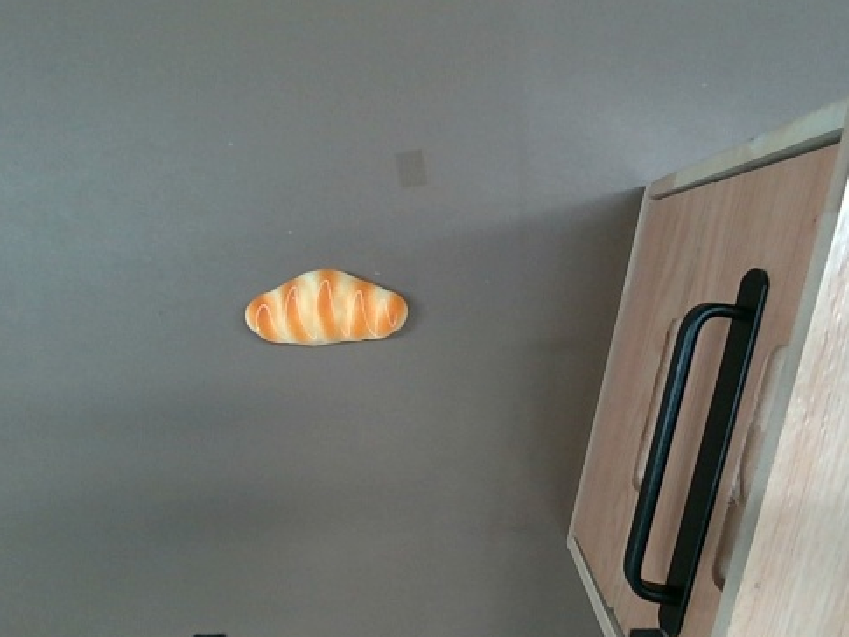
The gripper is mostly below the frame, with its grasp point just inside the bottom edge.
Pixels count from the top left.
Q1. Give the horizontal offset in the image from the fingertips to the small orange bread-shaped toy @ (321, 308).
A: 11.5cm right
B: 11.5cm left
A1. B

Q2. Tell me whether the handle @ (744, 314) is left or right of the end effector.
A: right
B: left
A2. A

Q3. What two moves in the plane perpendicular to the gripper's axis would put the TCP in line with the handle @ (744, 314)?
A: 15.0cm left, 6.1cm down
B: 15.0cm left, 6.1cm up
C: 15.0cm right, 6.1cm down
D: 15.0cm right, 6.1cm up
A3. D

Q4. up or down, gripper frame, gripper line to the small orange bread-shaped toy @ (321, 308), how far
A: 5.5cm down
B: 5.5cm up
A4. B

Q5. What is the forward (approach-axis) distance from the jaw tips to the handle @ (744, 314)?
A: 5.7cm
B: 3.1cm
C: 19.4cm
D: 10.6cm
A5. C

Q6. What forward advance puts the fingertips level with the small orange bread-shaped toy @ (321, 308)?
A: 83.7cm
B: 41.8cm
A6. B

